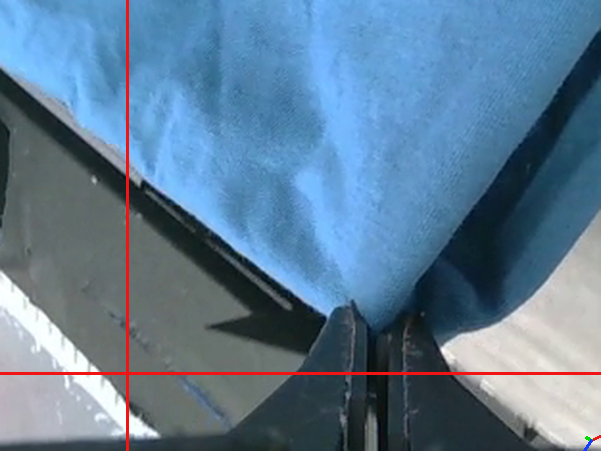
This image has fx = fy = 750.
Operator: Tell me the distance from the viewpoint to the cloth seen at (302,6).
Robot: 16.2 cm
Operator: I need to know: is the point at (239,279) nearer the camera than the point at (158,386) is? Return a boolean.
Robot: true
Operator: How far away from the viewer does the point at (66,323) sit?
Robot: 38.3 cm
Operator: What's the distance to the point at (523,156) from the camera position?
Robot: 14.0 cm
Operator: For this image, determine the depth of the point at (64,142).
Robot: 33.3 cm
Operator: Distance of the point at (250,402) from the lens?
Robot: 30.0 cm
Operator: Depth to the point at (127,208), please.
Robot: 31.3 cm
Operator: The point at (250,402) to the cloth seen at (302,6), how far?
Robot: 18.1 cm
